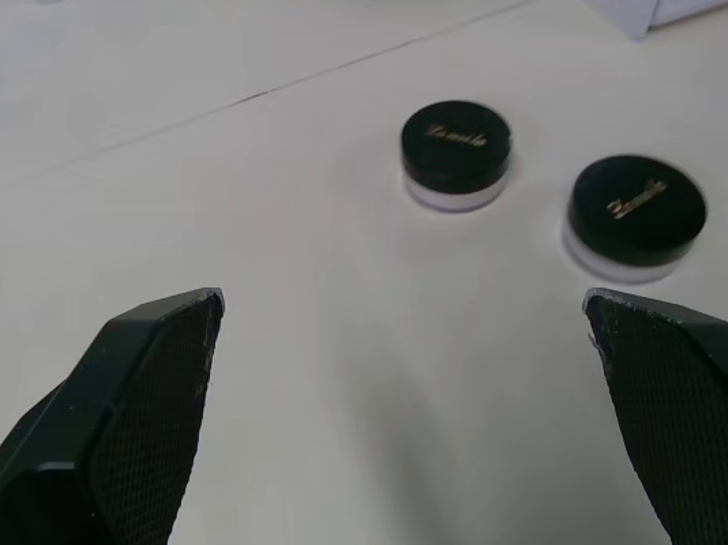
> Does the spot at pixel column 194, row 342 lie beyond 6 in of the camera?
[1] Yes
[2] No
2
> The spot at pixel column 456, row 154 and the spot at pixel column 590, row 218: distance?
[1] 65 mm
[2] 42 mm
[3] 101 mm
1
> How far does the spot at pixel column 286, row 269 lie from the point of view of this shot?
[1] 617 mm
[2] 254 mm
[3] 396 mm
2
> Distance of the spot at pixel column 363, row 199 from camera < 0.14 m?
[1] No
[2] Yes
1
